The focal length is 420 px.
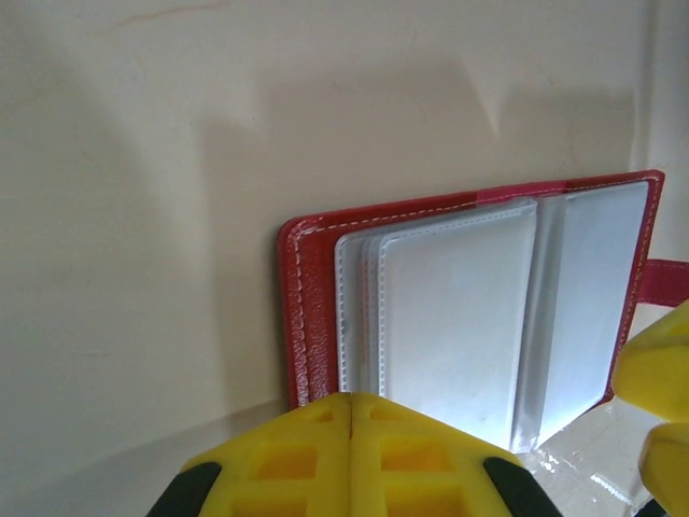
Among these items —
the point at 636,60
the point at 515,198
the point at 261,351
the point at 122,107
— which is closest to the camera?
the point at 122,107

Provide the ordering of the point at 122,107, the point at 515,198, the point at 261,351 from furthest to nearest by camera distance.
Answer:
the point at 515,198
the point at 261,351
the point at 122,107

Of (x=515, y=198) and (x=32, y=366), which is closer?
(x=32, y=366)

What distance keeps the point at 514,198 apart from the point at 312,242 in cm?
6.8

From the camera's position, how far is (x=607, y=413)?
215mm

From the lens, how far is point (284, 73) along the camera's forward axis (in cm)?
8.3

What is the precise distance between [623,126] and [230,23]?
147mm

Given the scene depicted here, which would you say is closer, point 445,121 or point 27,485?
point 27,485

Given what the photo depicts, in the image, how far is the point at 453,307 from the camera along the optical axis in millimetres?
113

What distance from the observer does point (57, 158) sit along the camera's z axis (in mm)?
66

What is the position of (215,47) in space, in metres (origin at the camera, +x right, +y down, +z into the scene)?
(-0.023, -0.037, 0.075)

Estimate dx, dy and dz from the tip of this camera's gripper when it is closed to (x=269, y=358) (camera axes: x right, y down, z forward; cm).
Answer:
(-1.9, -1.2, 0.3)

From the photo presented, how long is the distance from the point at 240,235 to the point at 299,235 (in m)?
0.012

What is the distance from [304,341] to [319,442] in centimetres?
2.7

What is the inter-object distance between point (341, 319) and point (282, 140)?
41mm

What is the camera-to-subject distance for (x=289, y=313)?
91 millimetres

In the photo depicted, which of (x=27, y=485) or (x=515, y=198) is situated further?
(x=515, y=198)

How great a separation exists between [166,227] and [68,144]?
2.0 cm

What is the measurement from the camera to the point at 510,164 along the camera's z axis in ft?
0.411

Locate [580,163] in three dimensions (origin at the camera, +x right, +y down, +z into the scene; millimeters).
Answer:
(82, -33, 145)

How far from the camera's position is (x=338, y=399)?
0.086 m

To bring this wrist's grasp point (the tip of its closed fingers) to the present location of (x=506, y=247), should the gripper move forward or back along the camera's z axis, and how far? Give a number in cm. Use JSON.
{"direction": "forward", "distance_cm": 2.5}

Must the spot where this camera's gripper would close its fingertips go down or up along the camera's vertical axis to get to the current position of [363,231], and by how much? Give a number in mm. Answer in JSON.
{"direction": "up", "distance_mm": 41}

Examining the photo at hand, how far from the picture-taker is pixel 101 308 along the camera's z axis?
75 millimetres

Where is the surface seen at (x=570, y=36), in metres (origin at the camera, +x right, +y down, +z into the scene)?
(0.067, -0.066, 0.125)

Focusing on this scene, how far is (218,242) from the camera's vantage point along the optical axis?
0.274 feet

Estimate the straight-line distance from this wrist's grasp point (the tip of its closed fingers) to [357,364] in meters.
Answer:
0.012
